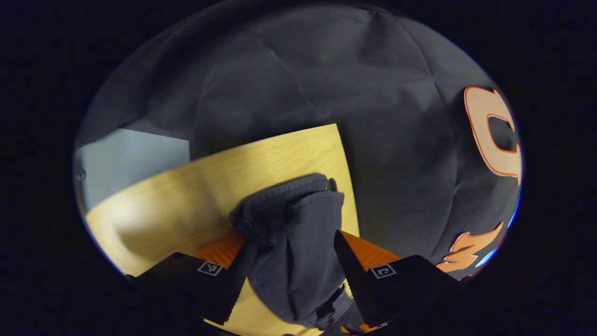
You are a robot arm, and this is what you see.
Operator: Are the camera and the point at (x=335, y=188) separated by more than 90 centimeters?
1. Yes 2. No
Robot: 2
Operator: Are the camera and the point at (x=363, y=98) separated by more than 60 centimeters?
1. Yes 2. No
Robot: 2
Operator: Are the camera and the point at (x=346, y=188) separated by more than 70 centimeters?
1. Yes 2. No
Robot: 2
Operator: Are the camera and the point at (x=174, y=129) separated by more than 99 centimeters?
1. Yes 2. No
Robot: 2
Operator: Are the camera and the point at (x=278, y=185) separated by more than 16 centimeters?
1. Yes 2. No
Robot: 1
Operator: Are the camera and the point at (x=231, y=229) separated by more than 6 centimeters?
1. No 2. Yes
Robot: 2
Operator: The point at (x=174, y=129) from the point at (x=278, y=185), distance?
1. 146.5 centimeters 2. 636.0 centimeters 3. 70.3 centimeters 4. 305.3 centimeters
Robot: 3
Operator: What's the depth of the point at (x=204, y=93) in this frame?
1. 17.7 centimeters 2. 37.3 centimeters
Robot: 2
